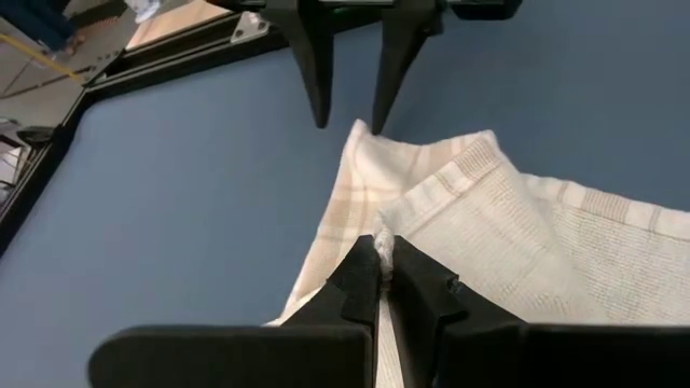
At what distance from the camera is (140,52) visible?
0.470 m

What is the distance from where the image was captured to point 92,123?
0.469 meters

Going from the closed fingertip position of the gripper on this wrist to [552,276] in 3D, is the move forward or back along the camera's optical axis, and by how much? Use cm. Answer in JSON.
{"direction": "forward", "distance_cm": 4.2}

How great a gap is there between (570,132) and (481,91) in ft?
0.204

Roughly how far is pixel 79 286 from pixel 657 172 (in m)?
0.425

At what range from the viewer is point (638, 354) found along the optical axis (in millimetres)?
35

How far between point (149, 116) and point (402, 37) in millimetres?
340

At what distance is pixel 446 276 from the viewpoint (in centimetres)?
7.7

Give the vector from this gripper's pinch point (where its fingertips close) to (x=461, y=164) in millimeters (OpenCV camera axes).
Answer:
(47, -36, 66)

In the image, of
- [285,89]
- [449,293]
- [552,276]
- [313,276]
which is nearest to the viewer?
[449,293]

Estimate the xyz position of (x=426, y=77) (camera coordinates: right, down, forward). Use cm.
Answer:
(5.8, -8.9, 25.7)

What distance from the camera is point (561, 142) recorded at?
19.2cm

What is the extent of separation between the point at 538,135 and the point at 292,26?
0.511 ft

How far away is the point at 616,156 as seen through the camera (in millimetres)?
176

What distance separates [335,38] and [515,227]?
9.81 inches

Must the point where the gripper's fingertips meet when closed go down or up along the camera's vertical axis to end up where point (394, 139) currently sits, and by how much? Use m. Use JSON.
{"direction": "up", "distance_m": 0.059}

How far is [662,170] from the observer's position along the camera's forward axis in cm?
16.5

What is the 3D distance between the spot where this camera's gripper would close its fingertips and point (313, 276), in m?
0.105

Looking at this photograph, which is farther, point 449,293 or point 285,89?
point 285,89

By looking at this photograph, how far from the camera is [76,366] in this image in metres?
0.265

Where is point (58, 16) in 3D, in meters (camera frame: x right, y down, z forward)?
(-3.055, -1.913, 3.655)

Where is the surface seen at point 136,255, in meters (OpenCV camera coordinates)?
(-0.181, 0.050, 0.296)

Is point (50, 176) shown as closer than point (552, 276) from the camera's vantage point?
No

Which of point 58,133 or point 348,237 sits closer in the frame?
point 348,237

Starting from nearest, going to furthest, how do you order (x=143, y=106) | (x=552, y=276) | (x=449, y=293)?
1. (x=449, y=293)
2. (x=552, y=276)
3. (x=143, y=106)

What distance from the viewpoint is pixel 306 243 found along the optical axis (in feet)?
0.753

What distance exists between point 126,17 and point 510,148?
4.437 metres
